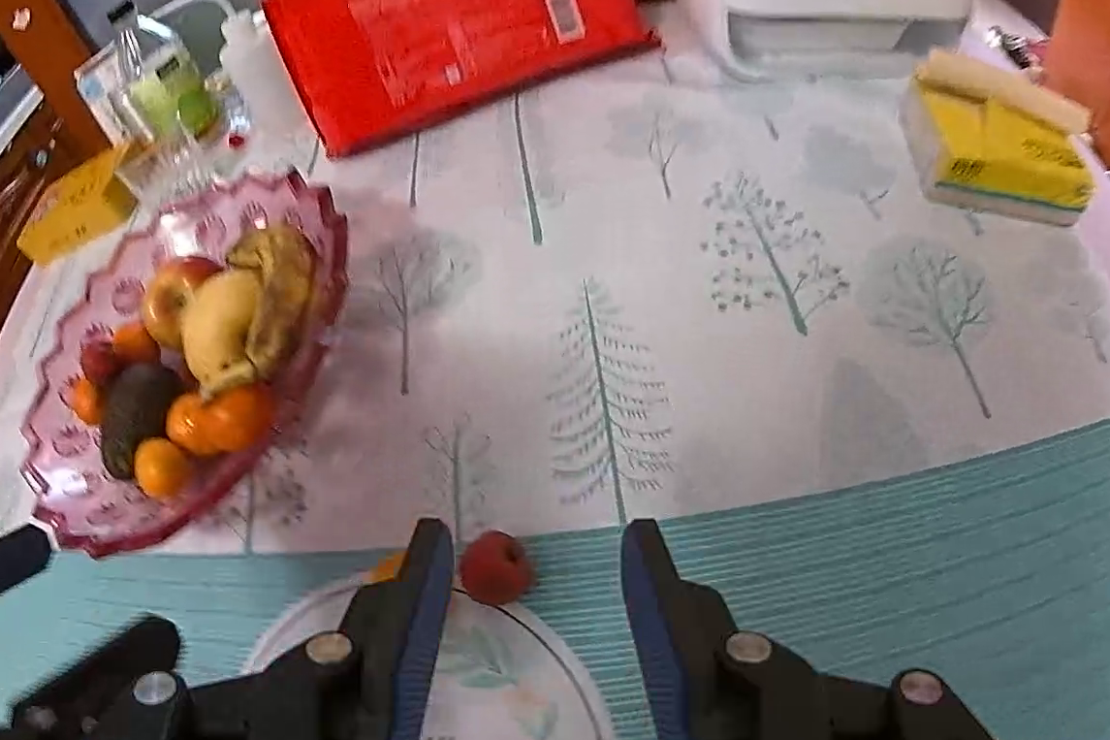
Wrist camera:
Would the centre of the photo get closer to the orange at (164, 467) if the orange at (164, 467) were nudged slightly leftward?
no
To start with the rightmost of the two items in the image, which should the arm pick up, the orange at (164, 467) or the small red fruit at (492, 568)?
the small red fruit
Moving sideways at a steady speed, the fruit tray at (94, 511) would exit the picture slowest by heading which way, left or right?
right
